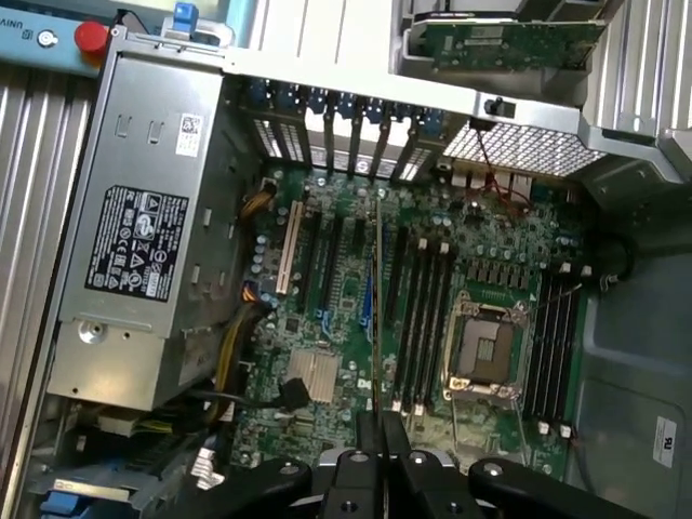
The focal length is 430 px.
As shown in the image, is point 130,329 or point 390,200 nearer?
point 130,329

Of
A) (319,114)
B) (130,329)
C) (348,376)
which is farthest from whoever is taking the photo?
(348,376)

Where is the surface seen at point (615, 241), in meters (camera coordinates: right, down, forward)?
(0.241, -0.020, 0.375)

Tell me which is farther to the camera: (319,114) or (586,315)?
(586,315)

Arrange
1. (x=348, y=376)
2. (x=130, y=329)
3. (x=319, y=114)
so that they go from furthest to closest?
(x=348, y=376) → (x=319, y=114) → (x=130, y=329)

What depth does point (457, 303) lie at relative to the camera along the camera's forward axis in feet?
1.319

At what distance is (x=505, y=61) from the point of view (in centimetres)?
40.0

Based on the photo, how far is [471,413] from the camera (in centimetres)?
39.5

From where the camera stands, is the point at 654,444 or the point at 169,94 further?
the point at 654,444

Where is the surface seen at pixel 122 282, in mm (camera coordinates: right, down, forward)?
(-131, 11, 249)

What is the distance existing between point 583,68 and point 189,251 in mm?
392

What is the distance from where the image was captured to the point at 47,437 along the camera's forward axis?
0.257 meters

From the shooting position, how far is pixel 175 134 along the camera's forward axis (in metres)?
0.258

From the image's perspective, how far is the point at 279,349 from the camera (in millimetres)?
394

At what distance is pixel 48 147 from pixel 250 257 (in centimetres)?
23.3

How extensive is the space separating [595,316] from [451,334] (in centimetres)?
13.7

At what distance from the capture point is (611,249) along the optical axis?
0.383m

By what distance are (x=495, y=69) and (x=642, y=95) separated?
0.171 m

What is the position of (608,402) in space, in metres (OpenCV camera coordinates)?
(0.222, 0.117, 0.355)

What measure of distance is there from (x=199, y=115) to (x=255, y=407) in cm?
20.8

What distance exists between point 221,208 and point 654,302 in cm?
33.5

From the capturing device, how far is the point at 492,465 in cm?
10.2

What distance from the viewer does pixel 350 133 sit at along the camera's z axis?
0.315m
